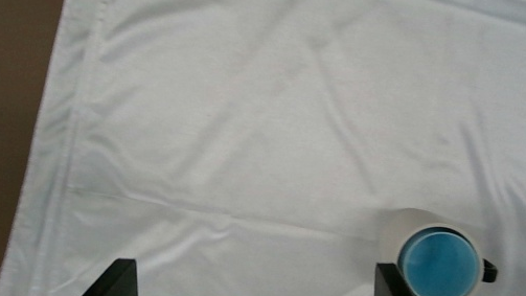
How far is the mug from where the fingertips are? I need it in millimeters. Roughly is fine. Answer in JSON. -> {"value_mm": 312}
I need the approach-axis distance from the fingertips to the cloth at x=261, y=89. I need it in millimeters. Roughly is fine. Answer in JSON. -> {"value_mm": 347}
